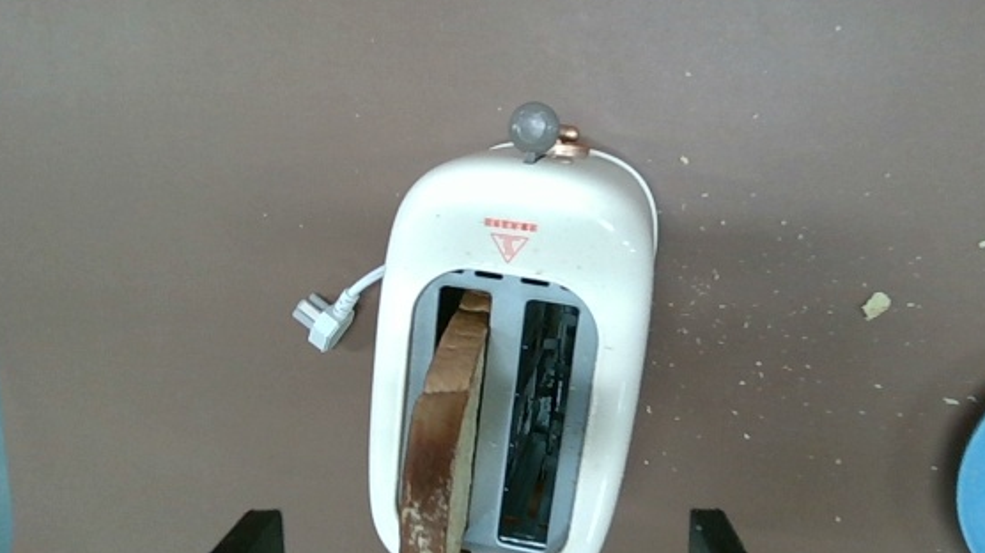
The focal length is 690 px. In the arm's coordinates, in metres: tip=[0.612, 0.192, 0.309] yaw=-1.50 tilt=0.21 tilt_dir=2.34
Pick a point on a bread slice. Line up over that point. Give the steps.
Bread slice: pixel (442, 433)
Where the gripper would land: (568, 316)
Gap right in the picture ≈ -0.040 m
Gap up in the picture ≈ -0.025 m
Picture right, in the arm's axes = (cos(yaw), sin(yaw)) = (cos(-1.50), sin(-1.50)) = (0.071, -0.997)
Picture up, in the arm's axes = (-sin(yaw), cos(yaw)) = (0.997, 0.071)
Move = gap right × picture right + gap up × picture up = -0.040 × (0.071, -0.997) + (-0.025) × (0.997, 0.071) = (-0.028, 0.038) m
New position = tip + move = (0.612, 0.192) + (-0.028, 0.038) = (0.584, 0.230) m
Distance to move = √((-0.028)² + 0.038²) = 0.047 m
Lined up before moving (within 0.02 m)? 0.047 ≥ 0.02, so no
